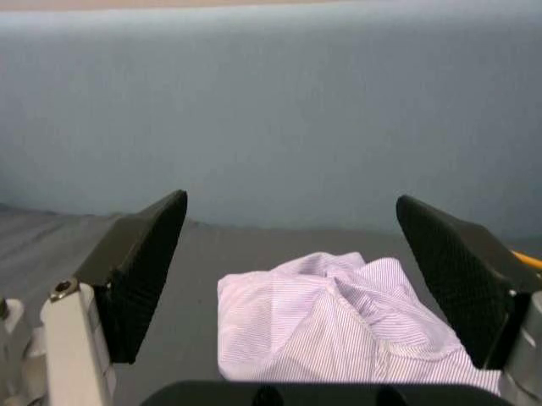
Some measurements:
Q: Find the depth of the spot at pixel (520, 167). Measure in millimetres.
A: 564 mm
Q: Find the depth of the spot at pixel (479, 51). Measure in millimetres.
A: 523 mm
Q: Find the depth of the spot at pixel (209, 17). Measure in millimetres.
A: 583 mm
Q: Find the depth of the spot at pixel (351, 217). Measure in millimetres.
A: 631 mm
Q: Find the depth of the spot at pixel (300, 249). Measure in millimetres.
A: 565 mm
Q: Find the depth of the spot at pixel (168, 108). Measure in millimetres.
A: 623 mm
